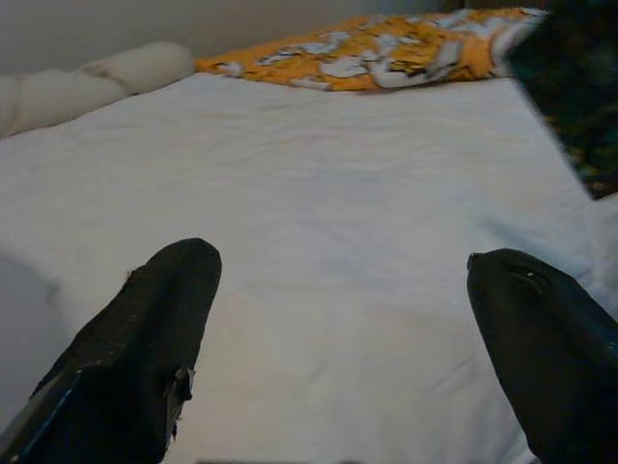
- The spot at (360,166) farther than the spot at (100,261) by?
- 4.8 inches
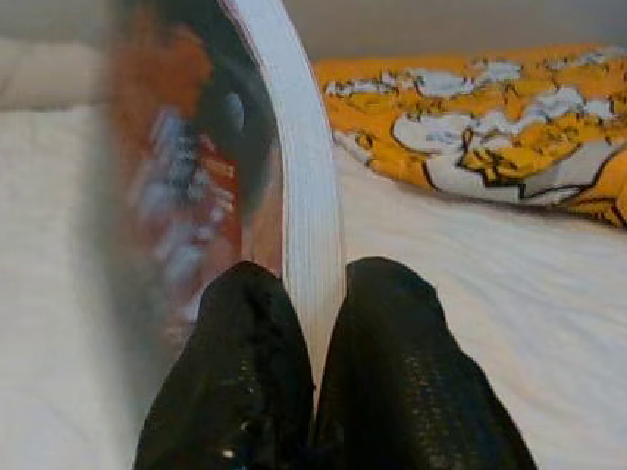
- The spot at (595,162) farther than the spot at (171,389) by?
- 23.0 inches
